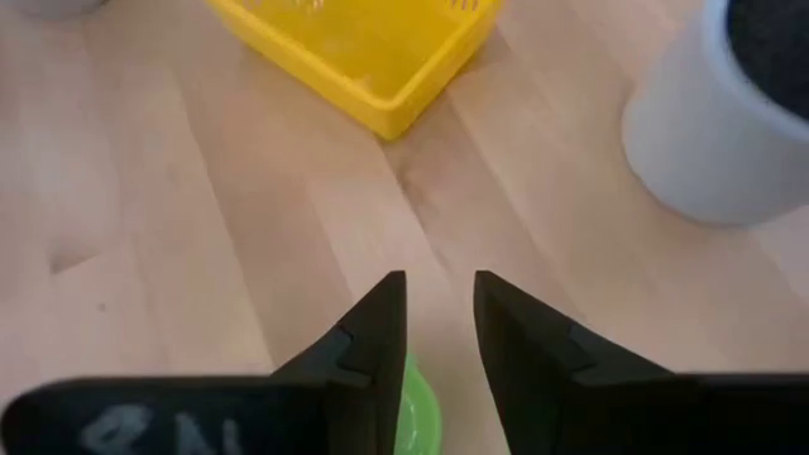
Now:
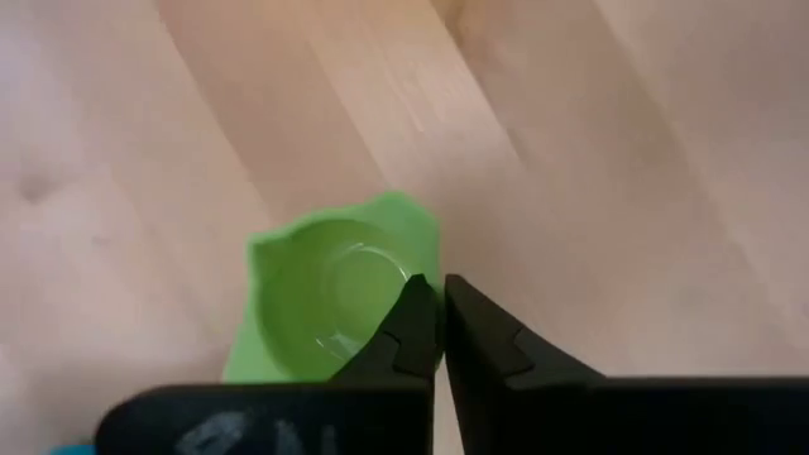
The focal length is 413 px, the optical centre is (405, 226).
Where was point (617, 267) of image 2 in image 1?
hidden
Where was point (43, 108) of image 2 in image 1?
[93, 201]
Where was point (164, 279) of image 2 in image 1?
[149, 343]
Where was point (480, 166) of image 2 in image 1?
[414, 271]
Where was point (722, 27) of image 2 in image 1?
[570, 197]
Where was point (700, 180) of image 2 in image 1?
[565, 292]
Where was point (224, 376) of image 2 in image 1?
hidden
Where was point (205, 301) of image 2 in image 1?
[179, 364]
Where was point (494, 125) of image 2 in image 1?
[425, 244]
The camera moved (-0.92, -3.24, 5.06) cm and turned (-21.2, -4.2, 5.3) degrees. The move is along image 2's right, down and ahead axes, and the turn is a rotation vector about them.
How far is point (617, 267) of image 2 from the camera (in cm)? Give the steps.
Match in image 1: hidden, so can't triangulate
Depth by eye ≈ 14.4 cm
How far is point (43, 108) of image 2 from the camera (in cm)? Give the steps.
Match in image 1: (93, 201)
Lens distortion: small
With the camera's turn undone = (93, 201) rotated by (21.2, 4.2, -5.3) degrees = (108, 73)
Disparity in x = 108 − 43 = 65 px
Pixels from centre = 108 − 405 = -297 px
Depth = (focal length × move right − pixels from centre × move ahead) / disparity = (413 × (-0.92) − (-297) × 5.06) / 65 = (-379.96 − (-1502.82)) / 65 = 1122.86 / 65 = 17.3 cm
